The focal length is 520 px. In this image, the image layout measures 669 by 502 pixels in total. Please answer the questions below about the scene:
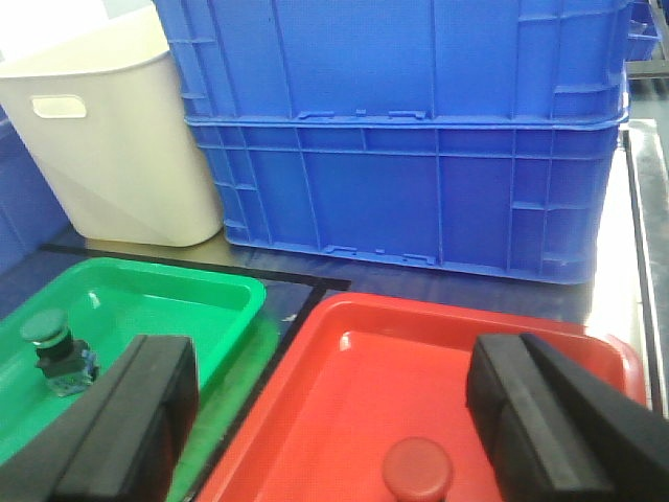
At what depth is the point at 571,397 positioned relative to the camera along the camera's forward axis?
8.8 centimetres

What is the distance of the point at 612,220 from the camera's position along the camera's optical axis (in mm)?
560

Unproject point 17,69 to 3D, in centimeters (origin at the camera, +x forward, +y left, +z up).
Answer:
(64.2, 39.1, 20.6)

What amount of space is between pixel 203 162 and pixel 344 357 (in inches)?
11.67

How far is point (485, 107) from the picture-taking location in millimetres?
432

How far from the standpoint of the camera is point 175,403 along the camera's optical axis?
0.315 ft

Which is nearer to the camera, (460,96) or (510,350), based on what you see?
(510,350)

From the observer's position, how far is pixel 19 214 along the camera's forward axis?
681mm

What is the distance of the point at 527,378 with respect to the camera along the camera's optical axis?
9.6 cm

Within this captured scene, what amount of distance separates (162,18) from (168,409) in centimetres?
49.4

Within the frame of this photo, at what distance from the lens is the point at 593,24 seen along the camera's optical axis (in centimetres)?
36.9

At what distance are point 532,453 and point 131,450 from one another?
61mm

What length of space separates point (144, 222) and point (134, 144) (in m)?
0.11

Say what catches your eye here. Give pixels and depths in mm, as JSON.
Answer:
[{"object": "red tray", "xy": [345, 397], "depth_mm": 423}]

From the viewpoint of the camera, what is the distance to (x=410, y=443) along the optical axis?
29.7cm

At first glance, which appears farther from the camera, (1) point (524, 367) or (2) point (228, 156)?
(2) point (228, 156)

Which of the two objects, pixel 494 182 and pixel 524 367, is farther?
pixel 494 182

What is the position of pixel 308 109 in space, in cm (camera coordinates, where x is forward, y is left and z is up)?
(49.6, 2.4, 12.2)
